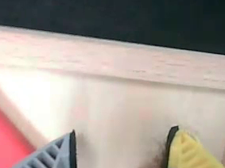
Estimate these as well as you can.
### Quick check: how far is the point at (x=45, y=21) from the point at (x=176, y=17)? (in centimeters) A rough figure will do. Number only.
4

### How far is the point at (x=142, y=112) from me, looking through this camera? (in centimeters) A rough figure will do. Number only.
13

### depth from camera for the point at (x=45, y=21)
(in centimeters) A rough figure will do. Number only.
12

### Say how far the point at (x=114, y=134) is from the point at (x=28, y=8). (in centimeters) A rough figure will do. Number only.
5

